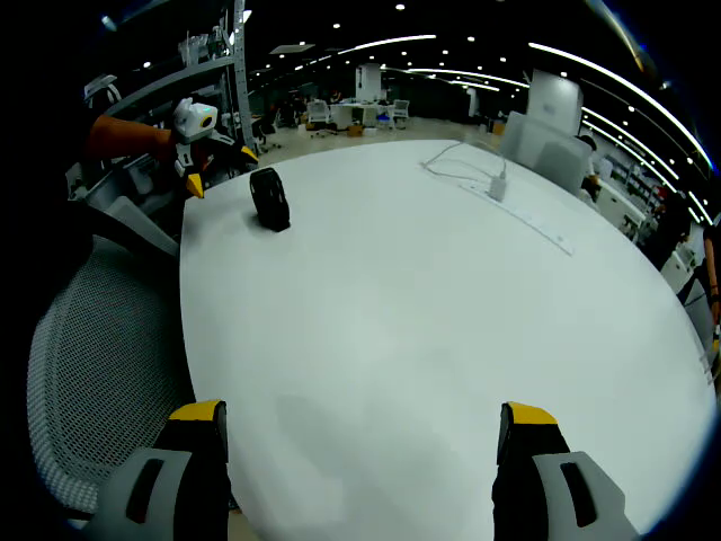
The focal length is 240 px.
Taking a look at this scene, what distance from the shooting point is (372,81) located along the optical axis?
3.733 meters

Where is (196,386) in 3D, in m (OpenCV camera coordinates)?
(-0.159, 0.095, 0.172)

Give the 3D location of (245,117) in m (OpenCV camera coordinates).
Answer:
(-0.548, -0.781, 0.798)

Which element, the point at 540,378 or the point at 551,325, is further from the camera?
the point at 551,325

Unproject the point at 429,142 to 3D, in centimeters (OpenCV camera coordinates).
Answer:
(25.6, -55.9, 78.0)

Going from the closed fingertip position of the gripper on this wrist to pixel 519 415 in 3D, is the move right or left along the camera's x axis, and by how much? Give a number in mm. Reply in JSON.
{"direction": "right", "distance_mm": 68}

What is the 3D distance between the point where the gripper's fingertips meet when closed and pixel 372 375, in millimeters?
67

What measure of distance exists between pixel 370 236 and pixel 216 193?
1.407ft

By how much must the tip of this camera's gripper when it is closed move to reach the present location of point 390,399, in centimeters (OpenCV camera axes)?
(1.8, 2.9, 5.2)

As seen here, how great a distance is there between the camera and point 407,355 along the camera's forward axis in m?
0.204

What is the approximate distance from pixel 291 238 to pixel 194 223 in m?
0.249

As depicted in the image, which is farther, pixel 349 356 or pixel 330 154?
pixel 330 154

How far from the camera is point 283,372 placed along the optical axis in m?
0.191

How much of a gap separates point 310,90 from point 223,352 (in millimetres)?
5635

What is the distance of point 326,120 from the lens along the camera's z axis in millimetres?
3742

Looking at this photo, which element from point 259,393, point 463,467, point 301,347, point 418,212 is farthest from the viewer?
point 418,212

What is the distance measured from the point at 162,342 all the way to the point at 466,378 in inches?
12.54

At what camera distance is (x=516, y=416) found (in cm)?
8.1

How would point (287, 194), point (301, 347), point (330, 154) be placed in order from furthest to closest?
1. point (330, 154)
2. point (287, 194)
3. point (301, 347)

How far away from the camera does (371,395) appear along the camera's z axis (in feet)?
0.591

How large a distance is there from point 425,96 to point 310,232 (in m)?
6.009

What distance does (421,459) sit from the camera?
0.465 feet

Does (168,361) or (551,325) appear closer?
(168,361)

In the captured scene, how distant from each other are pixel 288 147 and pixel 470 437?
4121mm

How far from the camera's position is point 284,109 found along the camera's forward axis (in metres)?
3.880

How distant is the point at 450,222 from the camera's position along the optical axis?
35.6 cm

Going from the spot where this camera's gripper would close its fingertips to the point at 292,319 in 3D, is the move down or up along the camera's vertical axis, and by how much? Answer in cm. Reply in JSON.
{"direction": "up", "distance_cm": 2.9}
